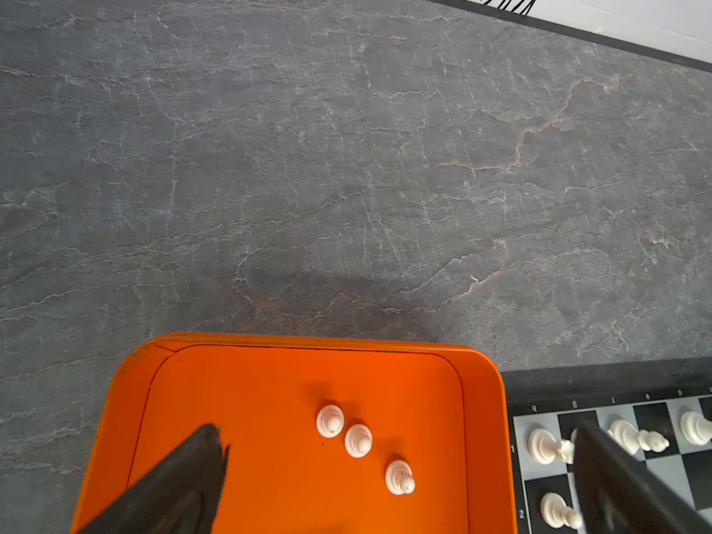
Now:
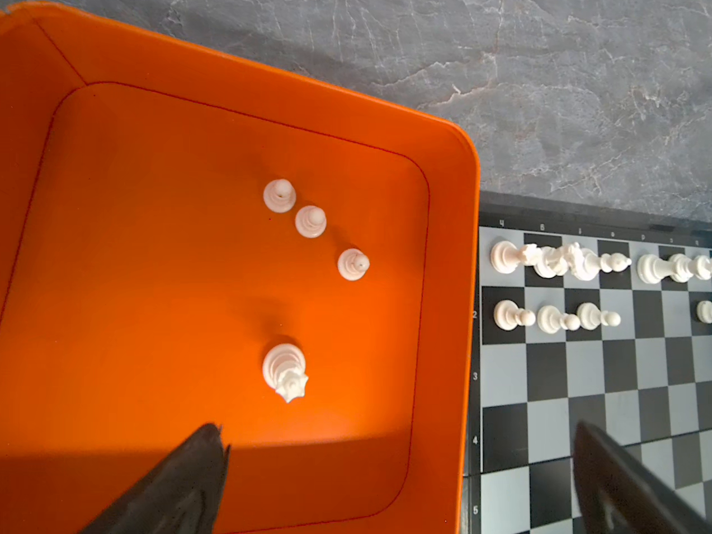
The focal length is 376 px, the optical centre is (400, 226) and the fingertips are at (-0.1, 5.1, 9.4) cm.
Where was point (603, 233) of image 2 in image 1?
[637, 397]
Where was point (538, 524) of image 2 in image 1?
out of view
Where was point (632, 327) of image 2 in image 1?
[690, 497]
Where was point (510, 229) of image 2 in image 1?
[543, 413]
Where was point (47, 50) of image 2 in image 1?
[154, 352]
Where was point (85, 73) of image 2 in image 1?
[176, 348]
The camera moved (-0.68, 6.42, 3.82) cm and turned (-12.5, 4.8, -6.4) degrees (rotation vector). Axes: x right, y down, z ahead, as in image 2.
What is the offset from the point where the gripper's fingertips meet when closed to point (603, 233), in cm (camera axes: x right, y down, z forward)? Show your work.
In image 1: (637, 397)
Lens distortion: small, but non-square pixels can throw off triangulation
Depth by eye ≈ 26.1 cm
Right of the camera = (x − centre x) × depth / focal length = (603 − 400) × 26.1 / 376 = 14.1 cm
Down from the camera = (y − centre y) × depth / focal length = (233 − 226) × 26.1 / 376 = 0.5 cm
From the fingertips = (right, down, depth) − fingertips = (14.1, 0.5, 26.1) − (-0.1, 5.1, 9.4) = (14.2, -4.6, 16.7) cm
If I closed now, would that point be between the fingertips? no
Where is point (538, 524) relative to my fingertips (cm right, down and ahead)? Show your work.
In image 1: out of view, so can't triangulate
Depth by eye ≈ 21.4 cm
Right of the camera ≈ 7.9 cm
Down from the camera ≈ 15.9 cm
From the fingertips = (right, down, depth) − fingertips = (7.9, 15.9, 21.4) − (-0.1, 5.1, 9.4) = (8.0, 10.8, 12.0) cm
If I closed now, would that point be between the fingertips? no
